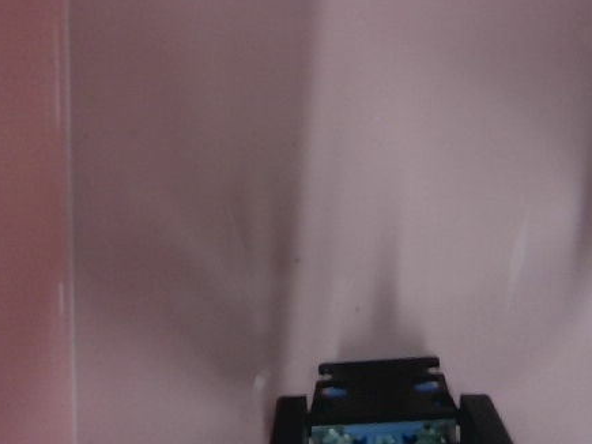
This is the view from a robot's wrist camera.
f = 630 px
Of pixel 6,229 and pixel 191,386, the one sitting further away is pixel 191,386.
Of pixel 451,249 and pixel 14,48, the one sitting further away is pixel 451,249.
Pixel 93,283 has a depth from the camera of 16 centimeters.
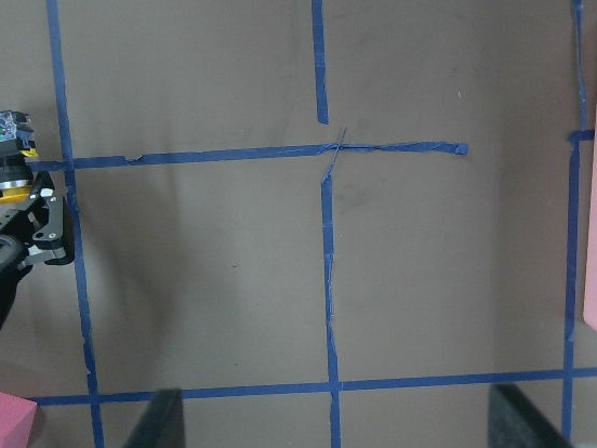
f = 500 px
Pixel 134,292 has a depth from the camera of 49 centimeters.
